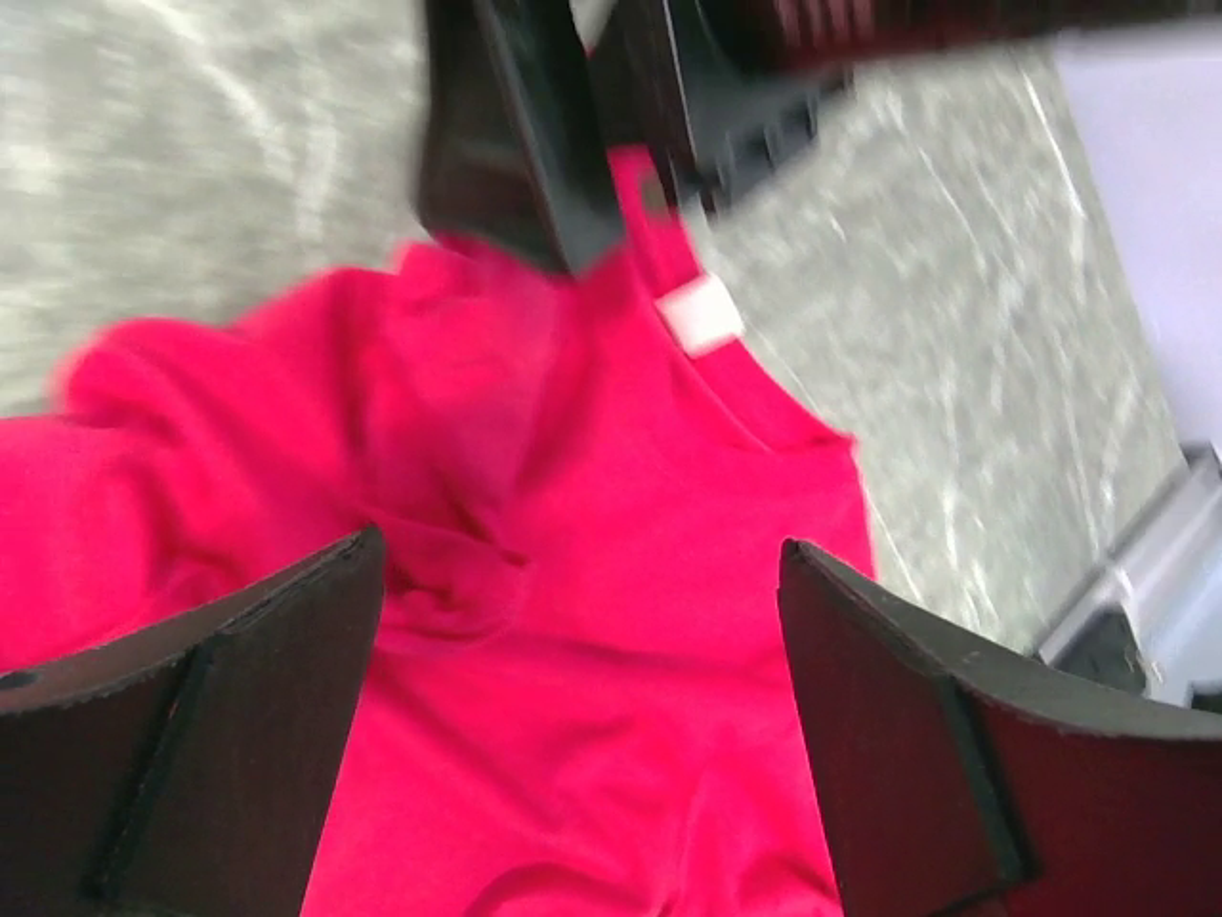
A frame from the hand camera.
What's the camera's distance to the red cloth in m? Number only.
0.284
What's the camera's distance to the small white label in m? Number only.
0.321
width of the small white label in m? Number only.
0.029
